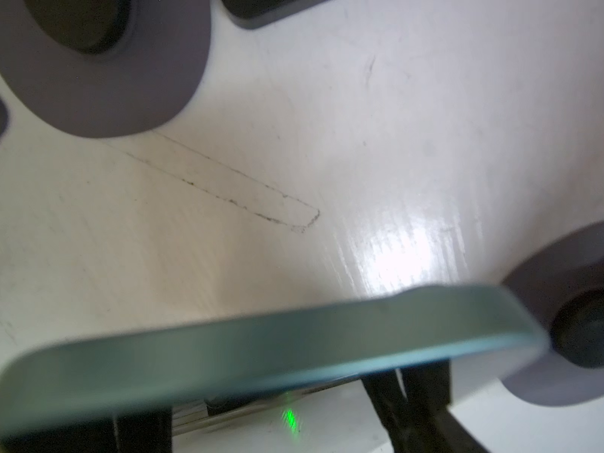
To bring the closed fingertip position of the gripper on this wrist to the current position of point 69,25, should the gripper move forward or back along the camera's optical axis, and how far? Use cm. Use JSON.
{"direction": "back", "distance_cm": 2.0}

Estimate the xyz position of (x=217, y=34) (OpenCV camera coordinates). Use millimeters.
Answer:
(-29, -61, 83)

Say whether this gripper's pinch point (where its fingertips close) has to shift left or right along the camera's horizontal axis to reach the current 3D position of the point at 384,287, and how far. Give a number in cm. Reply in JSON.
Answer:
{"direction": "right", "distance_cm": 4.1}

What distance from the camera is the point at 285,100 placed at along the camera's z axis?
0.09 meters

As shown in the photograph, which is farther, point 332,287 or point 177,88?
point 332,287

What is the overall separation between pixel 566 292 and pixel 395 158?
0.09 meters

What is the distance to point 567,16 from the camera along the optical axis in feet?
0.28

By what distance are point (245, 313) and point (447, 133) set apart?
10.6cm

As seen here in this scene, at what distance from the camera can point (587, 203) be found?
0.337 feet

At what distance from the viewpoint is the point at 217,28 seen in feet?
0.27

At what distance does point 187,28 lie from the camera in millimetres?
81

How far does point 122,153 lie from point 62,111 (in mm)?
24

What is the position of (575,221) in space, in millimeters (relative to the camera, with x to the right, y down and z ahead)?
(106, -2, 105)

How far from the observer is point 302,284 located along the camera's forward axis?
4.35 inches

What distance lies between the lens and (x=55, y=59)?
0.08 meters

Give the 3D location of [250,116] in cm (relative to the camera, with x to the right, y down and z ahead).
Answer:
(-1.9, -3.8, 9.1)

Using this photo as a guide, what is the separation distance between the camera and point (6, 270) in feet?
0.35

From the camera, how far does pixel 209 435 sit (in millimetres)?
122

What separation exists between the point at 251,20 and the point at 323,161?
4.9cm

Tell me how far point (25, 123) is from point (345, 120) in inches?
4.76

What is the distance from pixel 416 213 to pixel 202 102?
90 mm

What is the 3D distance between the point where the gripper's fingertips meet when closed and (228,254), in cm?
4.8

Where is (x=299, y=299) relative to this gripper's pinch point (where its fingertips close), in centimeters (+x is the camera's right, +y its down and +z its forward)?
(0.4, -1.9, 1.7)
